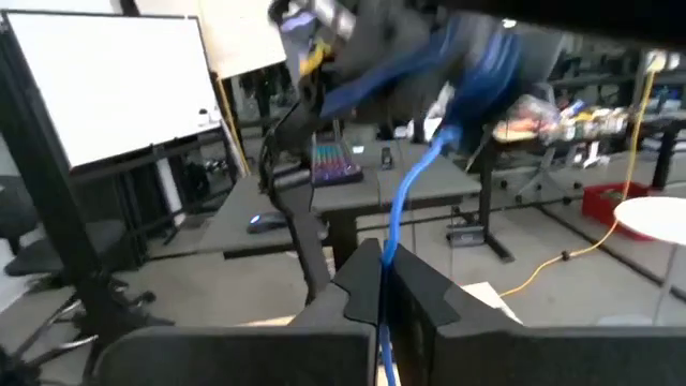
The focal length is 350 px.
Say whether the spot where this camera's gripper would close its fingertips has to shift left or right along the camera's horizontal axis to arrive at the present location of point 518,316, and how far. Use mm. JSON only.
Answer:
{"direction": "right", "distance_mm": 890}

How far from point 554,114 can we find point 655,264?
3.641ft

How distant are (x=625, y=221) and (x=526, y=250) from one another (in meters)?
1.092

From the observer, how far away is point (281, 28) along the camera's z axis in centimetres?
22.2

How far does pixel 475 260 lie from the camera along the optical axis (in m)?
2.364

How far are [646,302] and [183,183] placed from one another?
11.308 feet

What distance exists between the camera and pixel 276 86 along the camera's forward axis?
11.357 ft

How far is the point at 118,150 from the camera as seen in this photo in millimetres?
2356

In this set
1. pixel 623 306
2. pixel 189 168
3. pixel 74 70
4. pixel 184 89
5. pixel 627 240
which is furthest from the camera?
pixel 189 168

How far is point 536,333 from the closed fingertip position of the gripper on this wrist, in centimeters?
7.5

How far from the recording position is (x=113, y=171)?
7.679 feet

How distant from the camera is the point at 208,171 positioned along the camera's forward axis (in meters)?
3.446

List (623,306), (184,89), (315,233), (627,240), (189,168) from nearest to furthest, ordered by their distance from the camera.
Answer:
(315,233) < (623,306) < (627,240) < (184,89) < (189,168)

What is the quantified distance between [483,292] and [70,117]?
2508 millimetres

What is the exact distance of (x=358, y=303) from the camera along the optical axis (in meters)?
0.065

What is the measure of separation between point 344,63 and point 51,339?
2599 millimetres

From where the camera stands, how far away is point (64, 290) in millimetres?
2456

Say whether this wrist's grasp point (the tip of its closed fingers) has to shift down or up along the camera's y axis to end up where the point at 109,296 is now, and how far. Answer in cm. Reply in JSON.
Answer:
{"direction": "down", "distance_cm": 14.9}

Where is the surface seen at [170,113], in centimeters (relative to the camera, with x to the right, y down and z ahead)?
(-138.0, -62.5, 264.6)

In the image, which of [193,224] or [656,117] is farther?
[193,224]

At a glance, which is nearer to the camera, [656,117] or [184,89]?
[656,117]

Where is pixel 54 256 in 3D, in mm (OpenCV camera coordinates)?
(-1360, 289, 1566)

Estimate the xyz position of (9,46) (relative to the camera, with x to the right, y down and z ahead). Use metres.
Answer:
(-1.820, -0.787, 1.828)

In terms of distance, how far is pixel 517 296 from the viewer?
1968mm

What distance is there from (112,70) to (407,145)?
2115 millimetres

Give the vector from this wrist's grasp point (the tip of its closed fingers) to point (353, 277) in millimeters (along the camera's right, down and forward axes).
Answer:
(-10, 0, -33)

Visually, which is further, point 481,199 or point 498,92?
point 481,199
